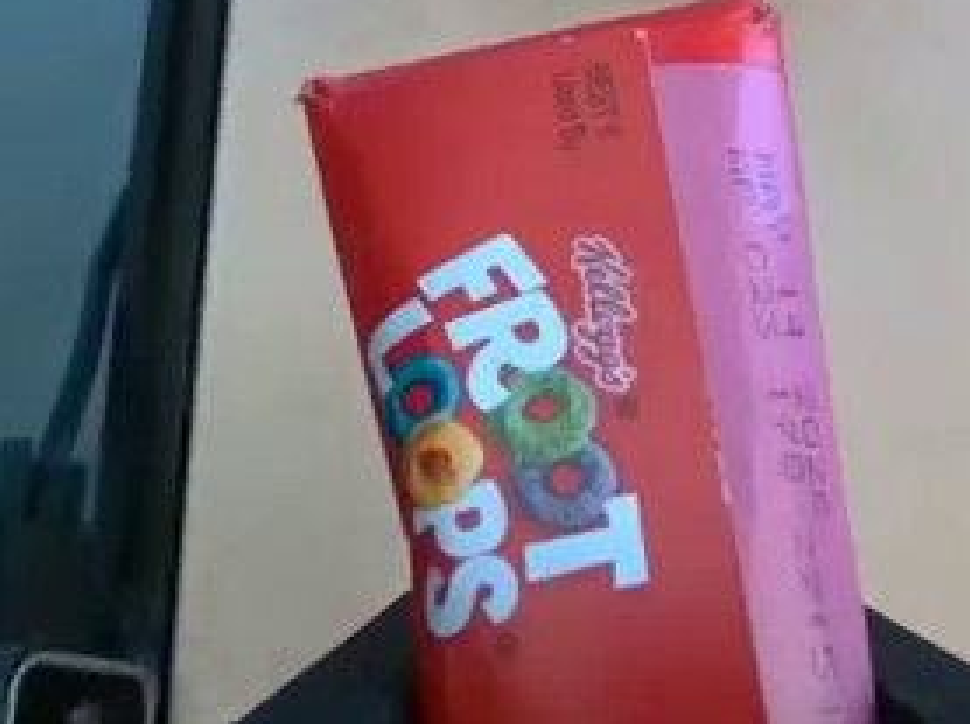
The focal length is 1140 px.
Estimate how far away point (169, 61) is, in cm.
28.8
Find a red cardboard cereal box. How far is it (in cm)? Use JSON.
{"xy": [600, 438], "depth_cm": 8.2}
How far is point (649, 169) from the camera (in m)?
0.09
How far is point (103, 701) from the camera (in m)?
0.22
